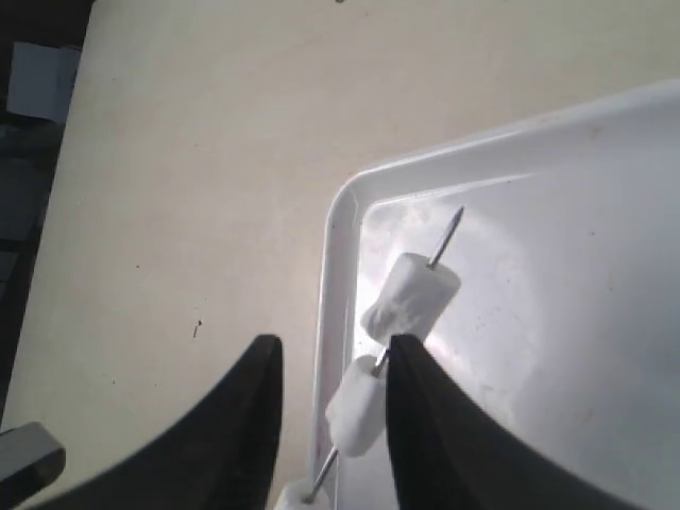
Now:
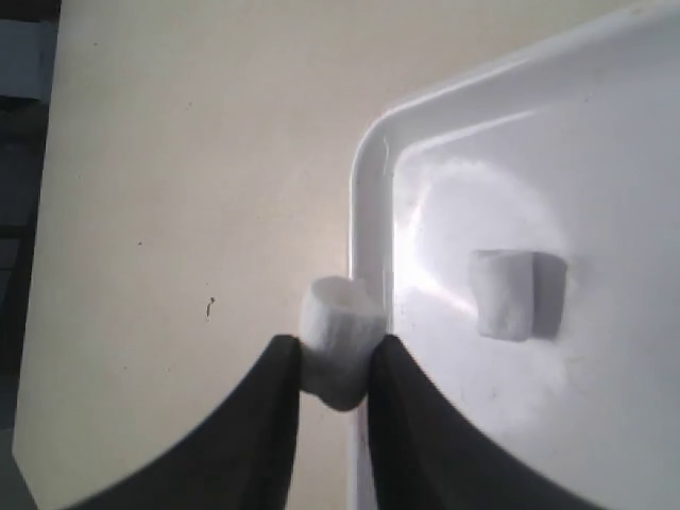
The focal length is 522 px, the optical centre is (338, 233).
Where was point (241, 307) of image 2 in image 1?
[225, 330]
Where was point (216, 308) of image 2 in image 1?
[202, 331]
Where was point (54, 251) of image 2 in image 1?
[54, 267]
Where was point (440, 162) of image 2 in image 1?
[398, 217]
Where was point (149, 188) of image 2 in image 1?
[151, 216]
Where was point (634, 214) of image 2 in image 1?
[535, 273]
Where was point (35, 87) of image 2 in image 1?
[51, 108]
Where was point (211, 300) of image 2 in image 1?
[199, 323]
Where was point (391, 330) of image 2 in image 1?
[349, 357]
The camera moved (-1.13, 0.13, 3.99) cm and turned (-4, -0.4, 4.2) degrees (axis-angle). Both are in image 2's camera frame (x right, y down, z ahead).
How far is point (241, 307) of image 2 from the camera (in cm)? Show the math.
In image 1: (225, 330)
Lens distortion: small
Without the rotation = (225, 330) rotated by (4, 0.4, -4.2) degrees = (236, 300)
Disparity in y = 300 - 307 = -7 px, too small to triangulate
Depth ≈ 31.8 cm
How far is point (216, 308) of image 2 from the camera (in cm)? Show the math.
In image 1: (202, 331)
Lens distortion: small
Without the rotation = (202, 331) rotated by (4, 0.4, -4.2) degrees = (213, 303)
Disparity in y = 303 - 308 = -5 px, too small to triangulate
Depth ≈ 34.3 cm
